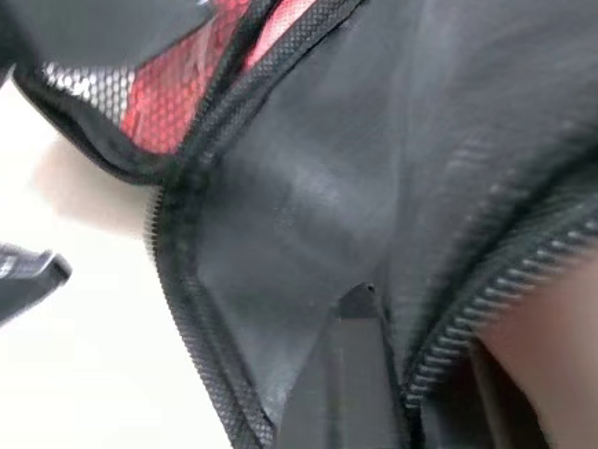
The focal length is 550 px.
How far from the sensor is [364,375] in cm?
6.6

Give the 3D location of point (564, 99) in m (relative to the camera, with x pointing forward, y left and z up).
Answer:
(0.076, -0.038, 0.018)

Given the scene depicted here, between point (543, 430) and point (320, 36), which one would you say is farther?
point (320, 36)

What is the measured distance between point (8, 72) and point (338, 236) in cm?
9.8

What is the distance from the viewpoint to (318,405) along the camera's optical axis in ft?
0.210

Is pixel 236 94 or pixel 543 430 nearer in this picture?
pixel 543 430

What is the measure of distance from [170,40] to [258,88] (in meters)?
0.027

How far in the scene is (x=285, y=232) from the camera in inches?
5.24

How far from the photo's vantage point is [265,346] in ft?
0.388

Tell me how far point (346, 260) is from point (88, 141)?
5.45 inches

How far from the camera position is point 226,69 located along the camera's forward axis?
169 millimetres

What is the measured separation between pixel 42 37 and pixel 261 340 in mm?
91

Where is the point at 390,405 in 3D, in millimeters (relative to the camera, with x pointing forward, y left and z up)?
(63, -11, -21)

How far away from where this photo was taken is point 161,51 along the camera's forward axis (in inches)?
5.33

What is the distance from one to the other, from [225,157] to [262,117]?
15 mm

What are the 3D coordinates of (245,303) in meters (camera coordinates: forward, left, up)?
(0.130, 0.013, -0.019)

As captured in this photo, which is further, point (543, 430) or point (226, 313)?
point (226, 313)

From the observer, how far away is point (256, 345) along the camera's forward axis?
12.0 cm

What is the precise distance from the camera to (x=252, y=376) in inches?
4.56

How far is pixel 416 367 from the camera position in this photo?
0.067m
